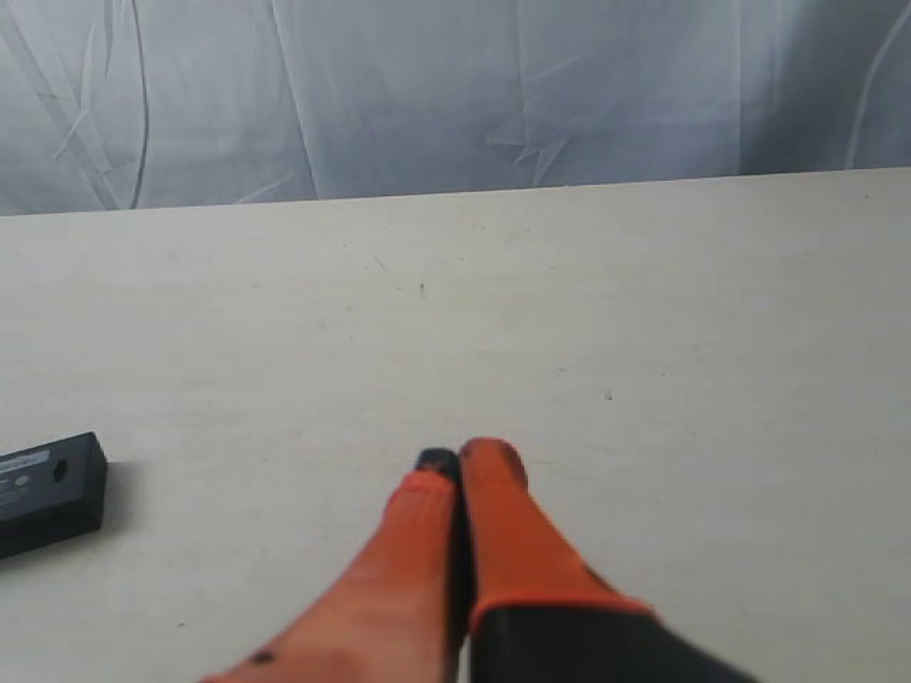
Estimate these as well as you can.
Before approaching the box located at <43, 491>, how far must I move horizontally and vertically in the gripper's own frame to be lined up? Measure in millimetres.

201 millimetres left and 130 millimetres down

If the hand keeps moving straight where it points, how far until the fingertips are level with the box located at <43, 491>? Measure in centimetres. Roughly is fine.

20 centimetres

